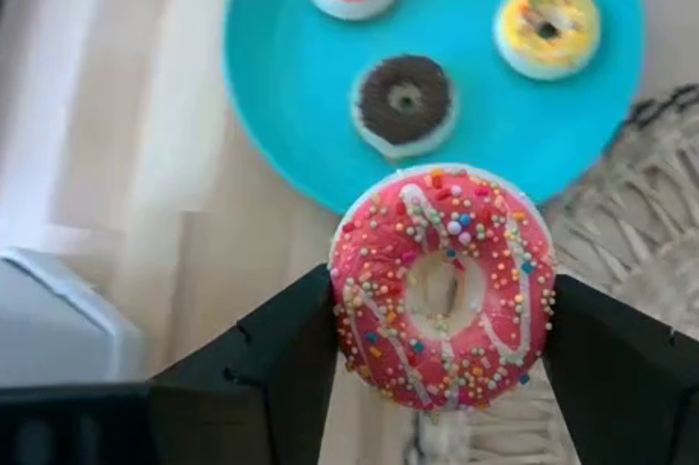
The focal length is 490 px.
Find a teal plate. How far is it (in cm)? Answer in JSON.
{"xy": [534, 131], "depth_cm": 24.0}
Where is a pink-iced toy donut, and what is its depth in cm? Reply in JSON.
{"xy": [443, 261], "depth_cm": 9.3}
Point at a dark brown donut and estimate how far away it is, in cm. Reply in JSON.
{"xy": [402, 102], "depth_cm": 23.0}
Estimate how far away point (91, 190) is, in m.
0.253
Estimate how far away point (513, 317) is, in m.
0.090
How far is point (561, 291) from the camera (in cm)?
9.2
